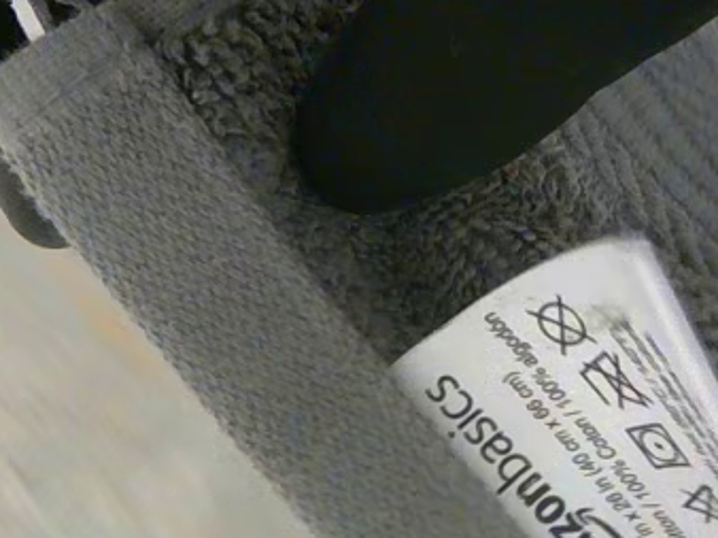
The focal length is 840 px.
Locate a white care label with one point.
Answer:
(600, 462)

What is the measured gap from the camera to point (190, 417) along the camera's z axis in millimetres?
538

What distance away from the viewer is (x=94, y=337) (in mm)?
545

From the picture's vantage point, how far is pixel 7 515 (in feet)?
1.73

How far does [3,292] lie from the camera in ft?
1.81

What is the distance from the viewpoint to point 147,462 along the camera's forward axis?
0.53m

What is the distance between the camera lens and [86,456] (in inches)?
20.97

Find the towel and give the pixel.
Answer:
[219, 271]
